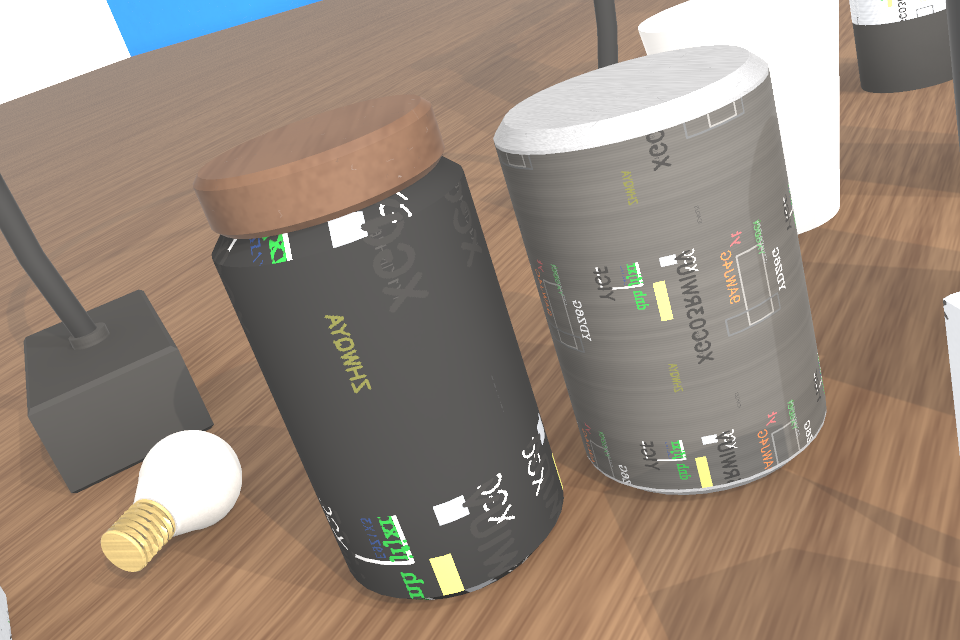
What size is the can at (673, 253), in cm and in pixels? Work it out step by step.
Real size ≈ 12.4 cm
Edge pixels: (619, 63), (740, 485)
Size in pixels = sqrt((740 - 619)^2 + (485 - 63)^2) = 439 px
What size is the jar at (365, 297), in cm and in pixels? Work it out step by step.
Real size ≈ 13.2 cm
Edge pixels: (305, 118), (464, 593)
Size in pixels = sqrt((464 - 305)^2 + (593 - 118)^2) = 501 px
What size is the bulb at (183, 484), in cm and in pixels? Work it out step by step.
Real size ≈ 4.9 cm
Edge pixels: (103, 535), (234, 452)
Size in pixels = sqrt((234 - 103)^2 + (535 - 452)^2) = 155 px
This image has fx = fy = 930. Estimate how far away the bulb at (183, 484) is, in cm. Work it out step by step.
Distance = focal length * real size / size in pixels = 930 * 4.9 / 155 = 29.4 cm
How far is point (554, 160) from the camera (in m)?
0.23
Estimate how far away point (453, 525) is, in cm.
23.8
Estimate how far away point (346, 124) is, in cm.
22.8
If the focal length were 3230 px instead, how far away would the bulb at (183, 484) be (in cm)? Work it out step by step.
Distance = focal length * real size / size in pixels = 3230 * 4.9 / 155 = 102.1 cm
